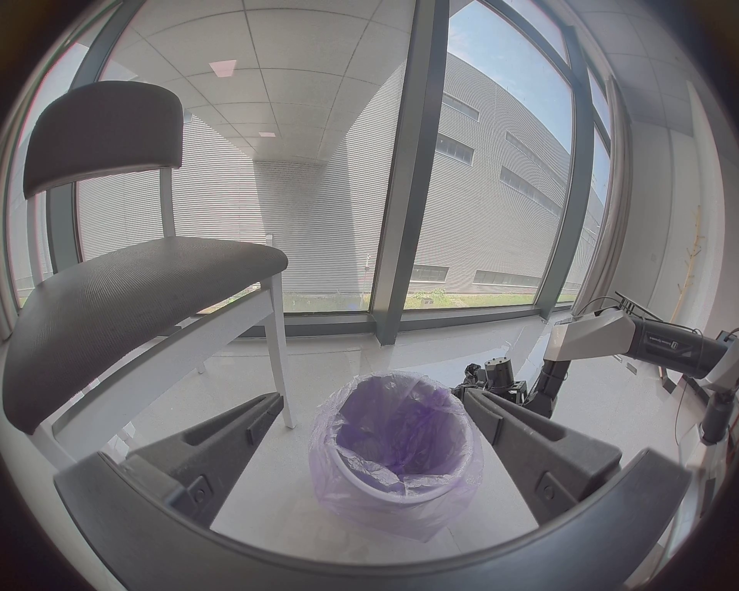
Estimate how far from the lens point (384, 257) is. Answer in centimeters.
Close to 74.3 centimeters.
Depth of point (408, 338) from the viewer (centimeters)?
87.8 centimeters.
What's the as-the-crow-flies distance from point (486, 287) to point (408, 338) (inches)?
Somewhere around 24.3 inches.
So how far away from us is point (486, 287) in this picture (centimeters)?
I'd say 109.6 centimeters.
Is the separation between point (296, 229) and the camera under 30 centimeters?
no
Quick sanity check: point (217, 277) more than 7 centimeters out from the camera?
yes
